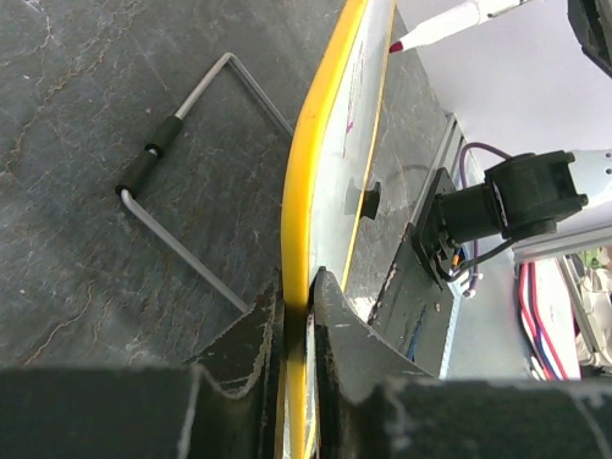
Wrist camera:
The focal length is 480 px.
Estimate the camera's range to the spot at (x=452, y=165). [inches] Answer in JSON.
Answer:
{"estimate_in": 28.5}
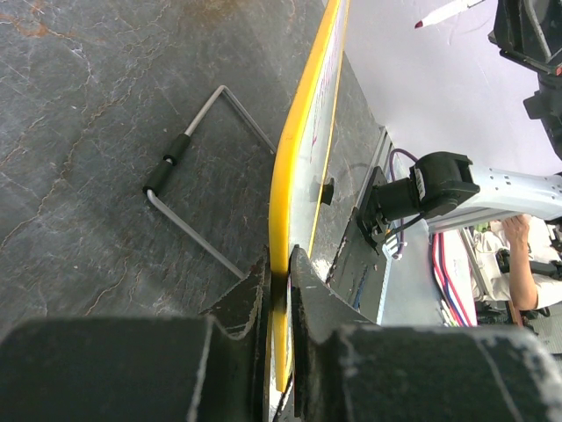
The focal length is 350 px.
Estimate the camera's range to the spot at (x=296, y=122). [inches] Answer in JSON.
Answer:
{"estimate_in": 4.0}
